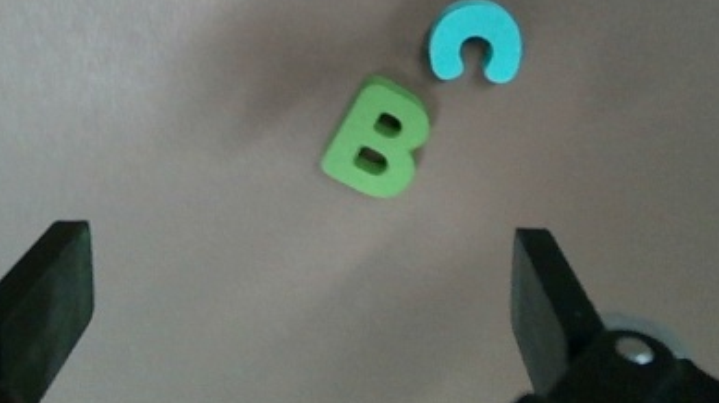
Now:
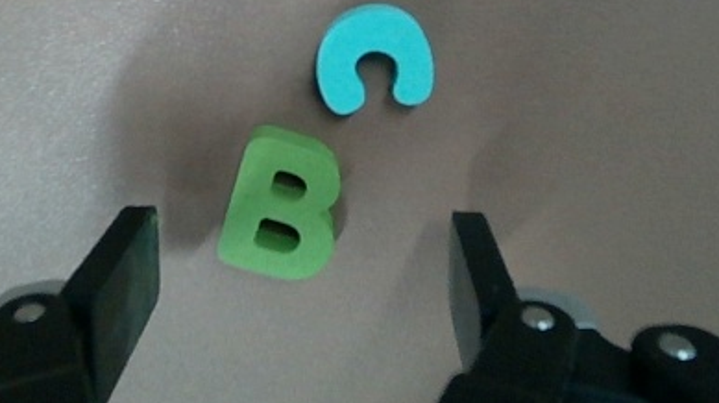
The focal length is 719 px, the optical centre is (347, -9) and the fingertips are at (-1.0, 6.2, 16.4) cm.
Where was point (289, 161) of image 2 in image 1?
[392, 106]
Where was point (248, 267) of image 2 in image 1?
[343, 180]
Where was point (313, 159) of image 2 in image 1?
[411, 109]
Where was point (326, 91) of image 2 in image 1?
[434, 60]
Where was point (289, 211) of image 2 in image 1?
[384, 144]
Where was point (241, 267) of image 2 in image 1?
[337, 179]
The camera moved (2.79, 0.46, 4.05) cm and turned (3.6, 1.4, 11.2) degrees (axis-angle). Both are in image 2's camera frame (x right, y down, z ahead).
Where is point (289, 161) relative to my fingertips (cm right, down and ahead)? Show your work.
In image 1: (392, 106)
Lens distortion: small
Corrected for the turn = (392, 106) rotated by (-3.6, -1.4, -11.2) degrees = (401, 143)
Shift in x = 401 − 289 = 112 px
Pixels from centre = 401 − 347 = 54 px
Depth = (focal length × move right − pixels from centre × move ahead) / shift = (719 × 2.79 − 54 × 4.05) / 112 = (2006.01 − 218.7) / 112 = 1787.31 / 112 = 16.0 cm
Right of the camera = (x − centre x) × depth / focal length = (289 − 347) × 16.0 / 719 = -1.3 cm
Down from the camera = (y − centre y) × depth / focal length = (161 − (-9)) × 16.0 / 719 = 3.8 cm
From the fingertips = (right, down, depth) − fingertips = (-1.3, 3.8, 16.0) − (-1.0, 6.2, 16.4) = (-0.3, -2.4, -0.4) cm
Between the fingers? no
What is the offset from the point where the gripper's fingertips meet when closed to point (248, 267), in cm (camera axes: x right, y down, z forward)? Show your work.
In image 1: (343, 180)
Lens distortion: small
Corrected for the turn = (343, 180) rotated by (-3.6, -1.4, -11.2) degrees = (367, 228)
Shift in x = 367 − 248 = 119 px
Pixels from centre = 367 − 347 = 20 px
Depth = (focal length × move right − pixels from centre × move ahead) / shift = (719 × 2.79 − 20 × 4.05) / 119 = (2006.01 − 81) / 119 = 1925.01 / 119 = 16.2 cm
Right of the camera = (x − centre x) × depth / focal length = (248 − 347) × 16.2 / 719 = -2.2 cm
Down from the camera = (y − centre y) × depth / focal length = (267 − (-9)) × 16.2 / 719 = 6.2 cm
From the fingertips = (right, down, depth) − fingertips = (-2.2, 6.2, 16.2) − (-1.0, 6.2, 16.4) = (-1.2, 0.0, -0.2) cm
Between the fingers? yes
